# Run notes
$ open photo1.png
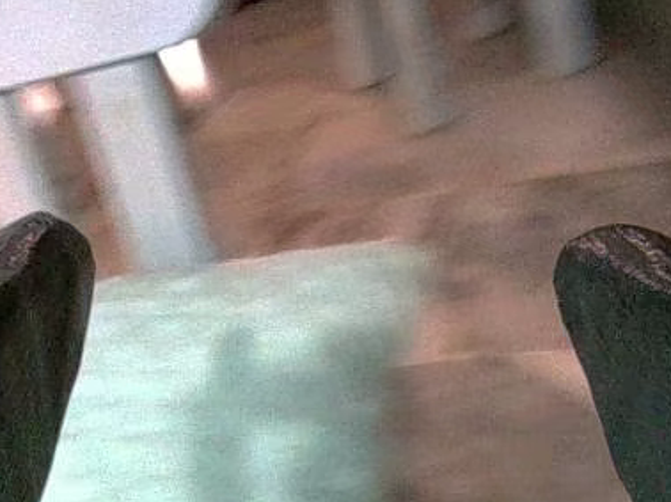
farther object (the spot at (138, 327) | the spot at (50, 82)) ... the spot at (50, 82)
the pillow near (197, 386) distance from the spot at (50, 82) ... 7.7 in
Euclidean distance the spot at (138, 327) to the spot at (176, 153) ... 5.2 in
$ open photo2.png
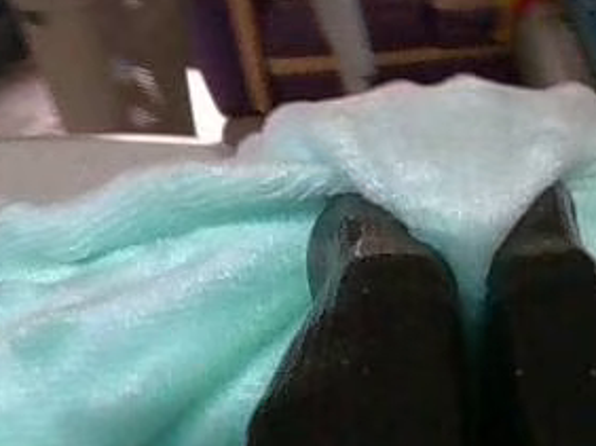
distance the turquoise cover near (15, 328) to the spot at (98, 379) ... 0.7 in
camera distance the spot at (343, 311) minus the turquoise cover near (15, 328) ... -2.0 in
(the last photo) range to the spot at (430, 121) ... 4.3 in
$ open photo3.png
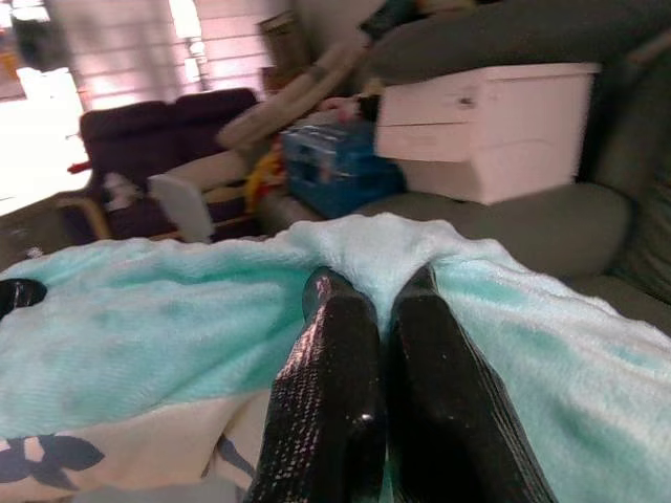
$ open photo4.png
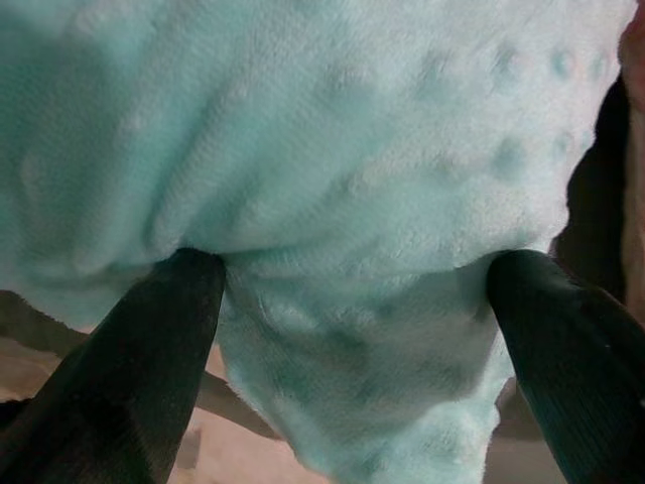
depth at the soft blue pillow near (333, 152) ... 2.9 in
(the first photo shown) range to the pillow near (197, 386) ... 10.8 in
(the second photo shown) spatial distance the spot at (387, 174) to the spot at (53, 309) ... 2.0 in
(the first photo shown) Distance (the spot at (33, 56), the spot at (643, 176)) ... 30.7 in
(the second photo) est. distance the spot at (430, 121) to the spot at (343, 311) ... 1.7 in
